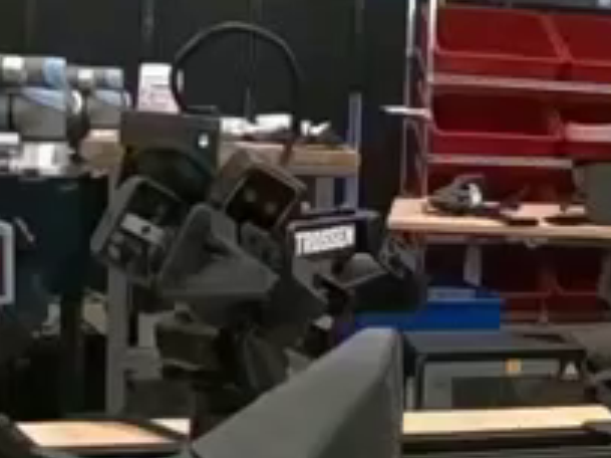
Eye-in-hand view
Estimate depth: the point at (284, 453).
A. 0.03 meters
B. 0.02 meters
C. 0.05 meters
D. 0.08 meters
D.
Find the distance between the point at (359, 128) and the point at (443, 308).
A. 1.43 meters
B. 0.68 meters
A.
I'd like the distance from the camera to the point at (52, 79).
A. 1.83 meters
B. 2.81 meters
B.
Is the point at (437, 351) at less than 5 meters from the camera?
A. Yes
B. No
A.
